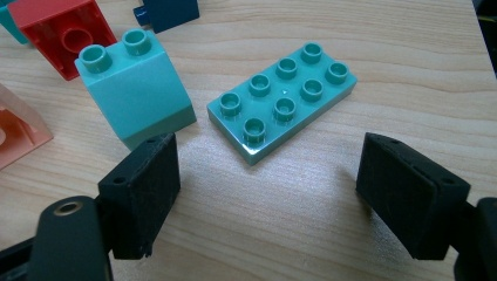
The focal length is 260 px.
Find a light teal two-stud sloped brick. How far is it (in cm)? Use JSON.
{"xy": [136, 88], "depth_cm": 9.6}
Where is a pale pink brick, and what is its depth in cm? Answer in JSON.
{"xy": [18, 132], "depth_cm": 10.4}
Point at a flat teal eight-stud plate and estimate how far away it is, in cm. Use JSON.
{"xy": [283, 100], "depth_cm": 10.5}
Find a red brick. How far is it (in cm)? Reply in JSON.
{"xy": [62, 32], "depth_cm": 11.2}
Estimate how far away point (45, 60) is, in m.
0.134
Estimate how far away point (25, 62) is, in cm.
13.3
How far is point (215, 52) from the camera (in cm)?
13.8
